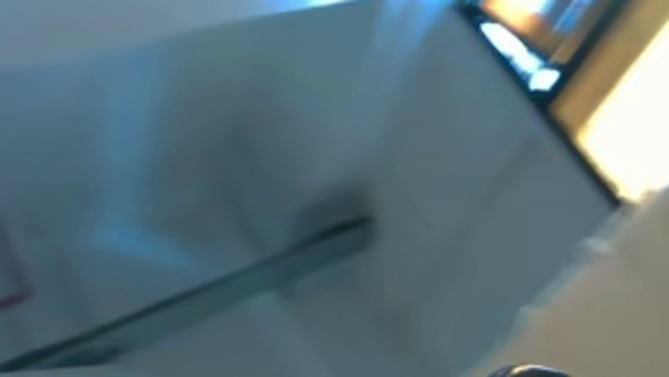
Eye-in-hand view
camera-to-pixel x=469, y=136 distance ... 355 cm
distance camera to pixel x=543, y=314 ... 75 cm
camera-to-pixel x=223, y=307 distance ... 449 cm
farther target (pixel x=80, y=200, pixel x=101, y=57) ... pixel x=80, y=200
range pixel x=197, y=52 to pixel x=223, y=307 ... 153 cm
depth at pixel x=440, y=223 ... 386 cm
